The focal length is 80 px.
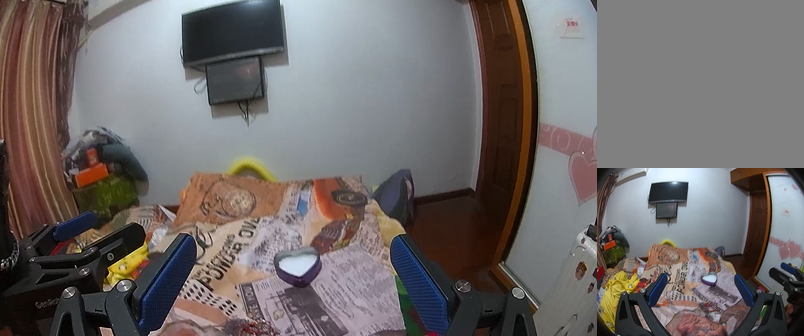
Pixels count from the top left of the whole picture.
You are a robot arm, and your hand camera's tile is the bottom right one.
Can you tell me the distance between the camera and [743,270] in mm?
1578

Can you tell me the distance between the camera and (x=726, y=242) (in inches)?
75.57

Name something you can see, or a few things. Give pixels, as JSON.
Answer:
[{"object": "yellow garment", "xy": [619, 284]}]

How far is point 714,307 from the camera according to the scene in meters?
0.279

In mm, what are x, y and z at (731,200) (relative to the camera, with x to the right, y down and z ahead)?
(730, -1228, 1532)

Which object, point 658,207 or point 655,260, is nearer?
point 655,260

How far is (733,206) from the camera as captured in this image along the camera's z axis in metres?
1.619

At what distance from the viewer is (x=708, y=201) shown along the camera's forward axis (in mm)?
1403

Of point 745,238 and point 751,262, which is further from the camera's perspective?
point 745,238

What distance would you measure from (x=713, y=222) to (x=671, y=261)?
130.9 centimetres

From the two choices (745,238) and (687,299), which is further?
(745,238)

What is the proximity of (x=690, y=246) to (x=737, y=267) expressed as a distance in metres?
1.189

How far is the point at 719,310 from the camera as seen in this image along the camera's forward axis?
25.6cm

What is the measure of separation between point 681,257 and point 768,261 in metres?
1.281

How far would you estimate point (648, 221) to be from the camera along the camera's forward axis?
46.35 inches

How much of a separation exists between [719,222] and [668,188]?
1.285 meters

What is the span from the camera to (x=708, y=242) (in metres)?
1.748

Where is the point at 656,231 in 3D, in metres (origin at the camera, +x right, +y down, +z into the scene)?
(-0.845, -0.371, 1.302)
